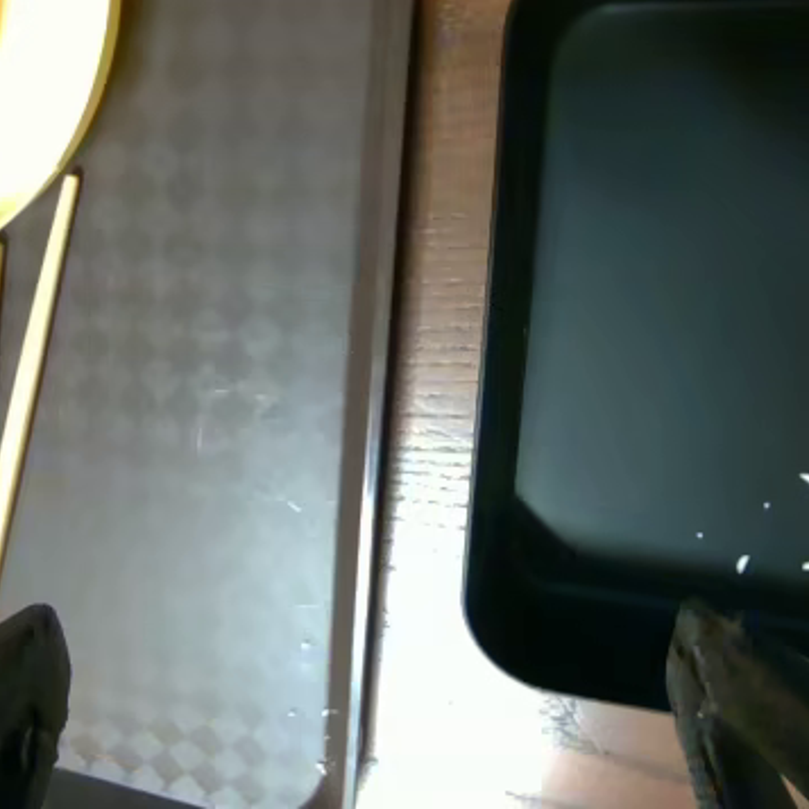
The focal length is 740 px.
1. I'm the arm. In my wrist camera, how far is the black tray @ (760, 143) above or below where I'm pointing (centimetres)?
up: 5.3 centimeters
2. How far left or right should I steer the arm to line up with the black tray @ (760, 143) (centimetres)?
right: 10.3 centimeters
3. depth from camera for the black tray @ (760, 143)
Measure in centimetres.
18.7 centimeters
